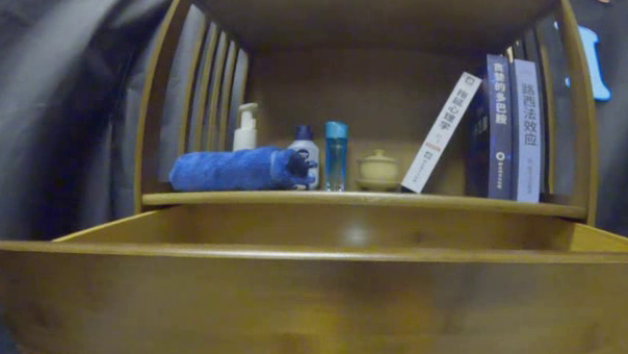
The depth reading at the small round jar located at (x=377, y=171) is 60.6 cm.
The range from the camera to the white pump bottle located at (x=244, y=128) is 66.6 cm.
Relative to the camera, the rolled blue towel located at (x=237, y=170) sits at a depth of 43.7 cm.
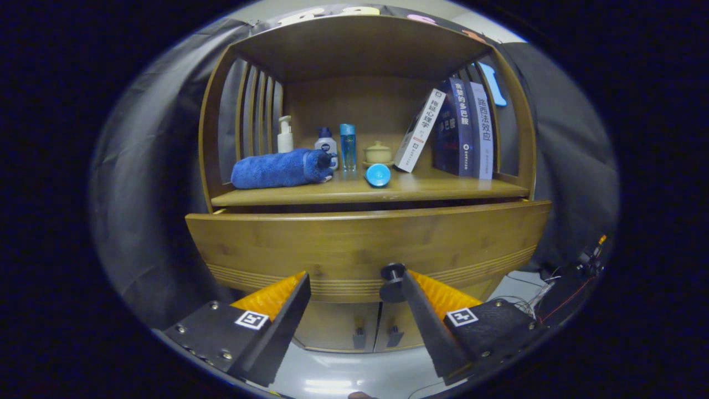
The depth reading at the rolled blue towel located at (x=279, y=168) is 26.2 cm.
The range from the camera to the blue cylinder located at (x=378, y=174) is 23.0 cm.
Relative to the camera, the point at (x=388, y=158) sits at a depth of 43.3 cm.
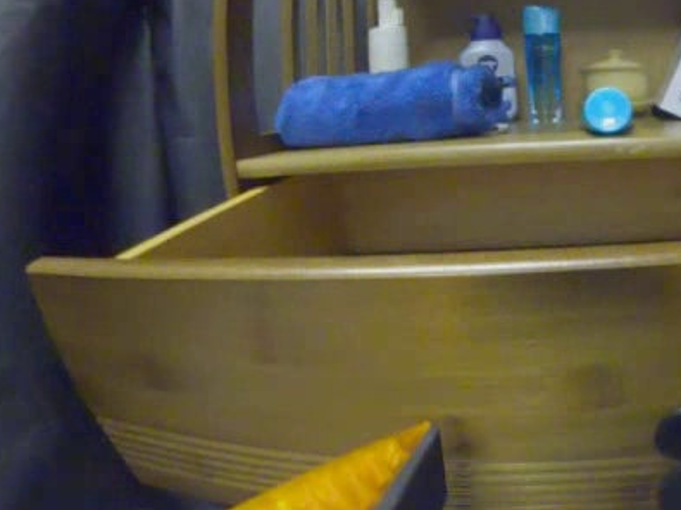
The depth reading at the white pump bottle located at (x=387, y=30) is 58.9 cm.
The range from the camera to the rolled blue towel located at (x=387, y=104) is 41.1 cm.
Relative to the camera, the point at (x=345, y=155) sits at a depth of 38.5 cm.
